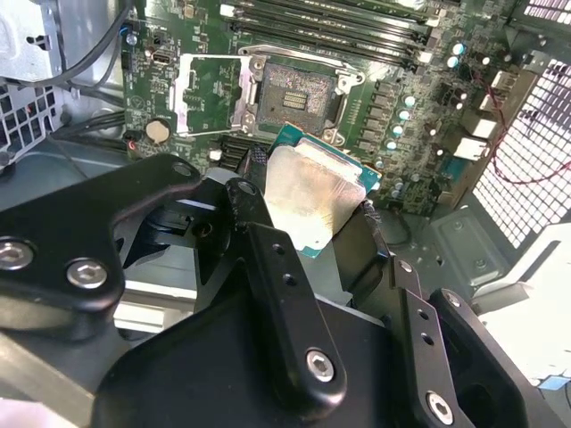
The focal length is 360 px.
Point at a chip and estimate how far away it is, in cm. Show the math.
Location: (296, 97)
Opposite edges: (261, 93), (330, 105)
Size in the image = sqrt((330 - 261)**2 + (105 - 93)**2) = 70 px
Physical size ~ 5.9 cm
Depth = focal length * physical size / size in the image = 360 * 5.9 / 70 = 30.3 cm
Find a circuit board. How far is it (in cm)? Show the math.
Location: (371, 76)
Opposite edges: (126, 107), (472, 107)
Size in the image = 472 - 126 = 346 px
Physical size ~ 29.4 cm
Depth = focal length * physical size / size in the image = 360 * 29.4 / 346 = 30.6 cm
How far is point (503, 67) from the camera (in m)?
0.272
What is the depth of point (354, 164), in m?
0.141
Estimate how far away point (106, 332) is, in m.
0.064
